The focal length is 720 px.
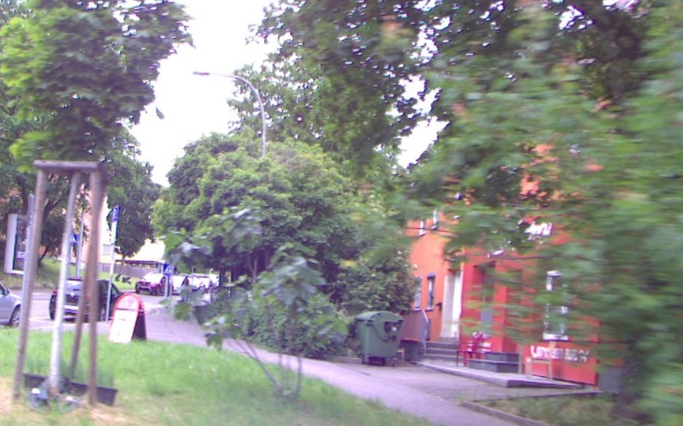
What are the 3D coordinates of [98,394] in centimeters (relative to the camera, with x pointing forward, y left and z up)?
(691, 245, -176)

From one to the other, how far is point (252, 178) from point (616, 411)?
39.6 ft

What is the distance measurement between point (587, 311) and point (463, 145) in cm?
88

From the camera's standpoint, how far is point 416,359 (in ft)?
73.7

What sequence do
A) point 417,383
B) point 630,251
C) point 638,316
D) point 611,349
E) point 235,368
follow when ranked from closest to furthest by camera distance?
point 638,316 → point 611,349 → point 630,251 → point 235,368 → point 417,383

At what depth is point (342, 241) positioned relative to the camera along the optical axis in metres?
21.2

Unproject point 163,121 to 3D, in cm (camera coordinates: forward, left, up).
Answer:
(684, 170, 84)

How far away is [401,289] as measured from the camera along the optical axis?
2106 cm

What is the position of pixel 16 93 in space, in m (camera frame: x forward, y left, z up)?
(6.65, 3.08, 1.12)

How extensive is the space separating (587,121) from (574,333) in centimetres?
93

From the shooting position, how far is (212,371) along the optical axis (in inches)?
429

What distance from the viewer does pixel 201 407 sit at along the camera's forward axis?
7.49 metres

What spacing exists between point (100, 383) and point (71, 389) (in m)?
0.30

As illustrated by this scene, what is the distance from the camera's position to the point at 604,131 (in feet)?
10.6

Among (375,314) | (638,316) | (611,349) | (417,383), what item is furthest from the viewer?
(375,314)

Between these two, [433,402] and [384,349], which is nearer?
[433,402]

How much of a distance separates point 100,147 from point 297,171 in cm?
1500

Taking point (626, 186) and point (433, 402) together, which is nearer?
point (626, 186)

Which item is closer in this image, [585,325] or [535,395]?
[585,325]

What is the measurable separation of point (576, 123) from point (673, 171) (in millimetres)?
482

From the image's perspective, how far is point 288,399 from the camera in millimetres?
8670

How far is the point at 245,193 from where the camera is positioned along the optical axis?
66.9ft

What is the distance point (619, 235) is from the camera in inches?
136
